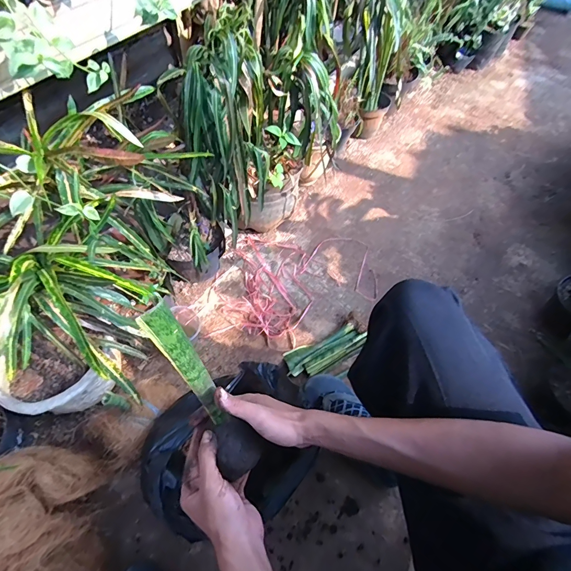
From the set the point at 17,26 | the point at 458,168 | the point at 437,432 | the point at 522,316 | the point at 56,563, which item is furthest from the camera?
the point at 458,168

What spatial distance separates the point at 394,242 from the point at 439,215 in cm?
21.9

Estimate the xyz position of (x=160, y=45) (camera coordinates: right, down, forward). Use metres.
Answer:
(-0.450, -0.863, 1.259)

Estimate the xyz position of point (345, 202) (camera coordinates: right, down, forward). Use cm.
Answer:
(19.8, -27.1, 114.9)

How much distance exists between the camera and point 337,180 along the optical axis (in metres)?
1.185

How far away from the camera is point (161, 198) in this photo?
0.582 metres

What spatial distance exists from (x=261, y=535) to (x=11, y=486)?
0.425 m

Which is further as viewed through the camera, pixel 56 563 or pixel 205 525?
pixel 56 563

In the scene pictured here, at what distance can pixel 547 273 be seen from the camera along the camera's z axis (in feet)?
3.290

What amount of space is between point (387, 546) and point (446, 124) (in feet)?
4.728

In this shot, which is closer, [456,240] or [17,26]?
[17,26]

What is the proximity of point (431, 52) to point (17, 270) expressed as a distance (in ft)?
5.246

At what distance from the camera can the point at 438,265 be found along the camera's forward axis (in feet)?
3.357

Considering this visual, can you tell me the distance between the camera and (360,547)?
65.0cm

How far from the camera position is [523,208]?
117.1 cm

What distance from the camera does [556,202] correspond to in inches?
46.89

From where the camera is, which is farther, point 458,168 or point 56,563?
point 458,168

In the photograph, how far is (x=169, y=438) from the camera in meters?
0.571

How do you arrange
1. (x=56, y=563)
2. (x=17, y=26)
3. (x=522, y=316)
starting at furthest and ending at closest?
(x=522, y=316) → (x=56, y=563) → (x=17, y=26)

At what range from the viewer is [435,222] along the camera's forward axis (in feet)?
3.691

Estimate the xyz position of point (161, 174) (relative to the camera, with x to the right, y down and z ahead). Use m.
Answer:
(-0.230, -0.206, 0.649)

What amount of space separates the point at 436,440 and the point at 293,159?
749mm

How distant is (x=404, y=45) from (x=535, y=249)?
2.823ft
